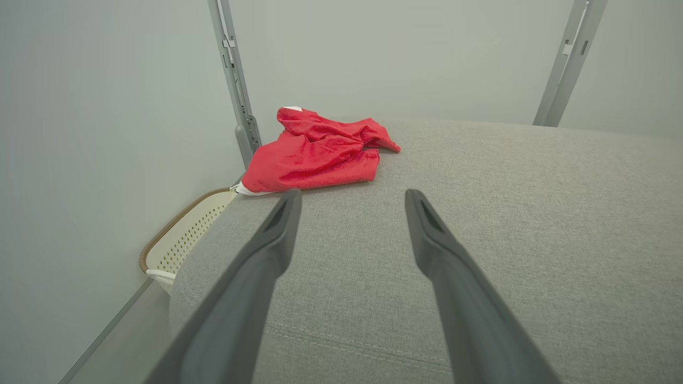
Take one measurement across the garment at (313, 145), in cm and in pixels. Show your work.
Actual size ≈ 20.2 cm
Edges: (255, 152), (389, 138)
Apparent size = √((389 − 255)² + (152 − 138)²) = 135 px
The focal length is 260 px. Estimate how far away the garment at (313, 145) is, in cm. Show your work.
Depth = focal length × actual size / apparent size = 260 × 20.2 / 135 = 38.9 cm
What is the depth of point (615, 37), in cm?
62.4
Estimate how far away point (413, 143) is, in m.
0.442
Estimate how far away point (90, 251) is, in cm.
44.3
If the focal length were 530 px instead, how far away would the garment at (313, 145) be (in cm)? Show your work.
Depth = focal length × actual size / apparent size = 530 × 20.2 / 135 = 79.3 cm
